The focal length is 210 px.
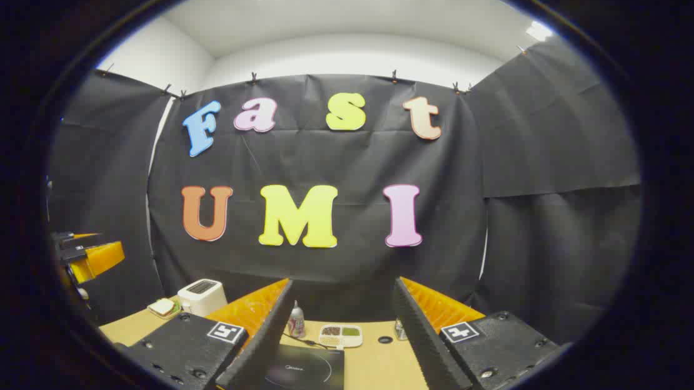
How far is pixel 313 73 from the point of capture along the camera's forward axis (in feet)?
3.424

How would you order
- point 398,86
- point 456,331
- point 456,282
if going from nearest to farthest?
point 456,331 < point 456,282 < point 398,86

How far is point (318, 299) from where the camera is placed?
79.4cm

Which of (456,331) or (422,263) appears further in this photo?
(422,263)

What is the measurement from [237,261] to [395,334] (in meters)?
0.786

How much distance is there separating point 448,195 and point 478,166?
0.817 ft

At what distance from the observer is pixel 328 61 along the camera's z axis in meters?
1.087

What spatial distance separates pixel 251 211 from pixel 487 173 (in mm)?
1128

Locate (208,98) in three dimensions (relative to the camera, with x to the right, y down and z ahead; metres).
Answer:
(-0.923, -0.763, 0.956)

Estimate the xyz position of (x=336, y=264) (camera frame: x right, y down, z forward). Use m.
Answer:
(-0.044, 0.340, 0.818)

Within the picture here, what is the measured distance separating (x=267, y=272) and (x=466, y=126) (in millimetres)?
1311

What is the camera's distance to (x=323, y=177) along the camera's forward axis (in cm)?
89.0

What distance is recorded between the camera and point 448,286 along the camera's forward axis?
75.0 cm

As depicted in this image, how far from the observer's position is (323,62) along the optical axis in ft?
3.560

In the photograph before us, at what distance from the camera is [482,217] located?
2.555 ft

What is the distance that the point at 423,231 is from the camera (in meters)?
0.824

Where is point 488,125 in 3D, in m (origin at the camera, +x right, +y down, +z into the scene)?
(0.703, -0.401, 0.755)

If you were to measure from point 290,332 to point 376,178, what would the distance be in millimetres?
796

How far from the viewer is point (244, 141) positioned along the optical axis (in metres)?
0.909

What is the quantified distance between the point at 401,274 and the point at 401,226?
0.250 meters

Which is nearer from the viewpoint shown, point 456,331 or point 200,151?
point 456,331

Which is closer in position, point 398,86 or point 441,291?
point 441,291

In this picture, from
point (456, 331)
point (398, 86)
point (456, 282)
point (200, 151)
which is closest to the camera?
point (456, 331)
